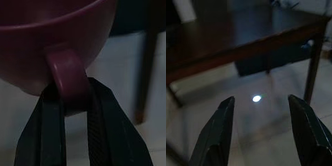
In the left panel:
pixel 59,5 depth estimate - 161 mm
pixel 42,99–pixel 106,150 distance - 27 mm
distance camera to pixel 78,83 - 89 mm
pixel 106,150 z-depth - 75 mm
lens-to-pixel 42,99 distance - 87 mm
